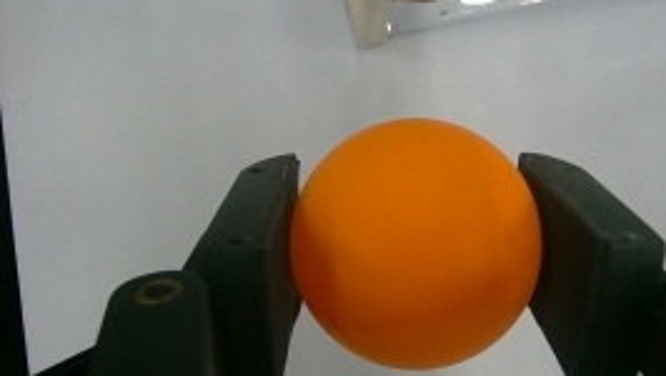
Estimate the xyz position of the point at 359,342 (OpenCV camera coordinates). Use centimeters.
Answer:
(0.5, 2.6, 8.9)

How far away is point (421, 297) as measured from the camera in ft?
0.268

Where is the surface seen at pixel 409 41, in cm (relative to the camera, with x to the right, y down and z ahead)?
(3.1, -5.8, 21.8)

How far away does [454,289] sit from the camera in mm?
81

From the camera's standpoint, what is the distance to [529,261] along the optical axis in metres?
0.085

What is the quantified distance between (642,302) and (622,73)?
15.6 centimetres

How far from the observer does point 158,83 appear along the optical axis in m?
0.236

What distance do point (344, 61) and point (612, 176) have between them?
113 mm

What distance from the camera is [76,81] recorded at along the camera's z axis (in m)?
0.243

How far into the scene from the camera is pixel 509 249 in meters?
0.083

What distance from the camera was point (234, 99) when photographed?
22.9 cm

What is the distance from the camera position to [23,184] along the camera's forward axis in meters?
0.242

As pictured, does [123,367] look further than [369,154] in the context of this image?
No

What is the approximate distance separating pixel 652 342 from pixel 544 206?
2.8cm

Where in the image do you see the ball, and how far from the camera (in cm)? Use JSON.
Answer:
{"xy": [411, 244], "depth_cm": 8.3}

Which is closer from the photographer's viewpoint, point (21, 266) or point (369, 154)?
point (369, 154)
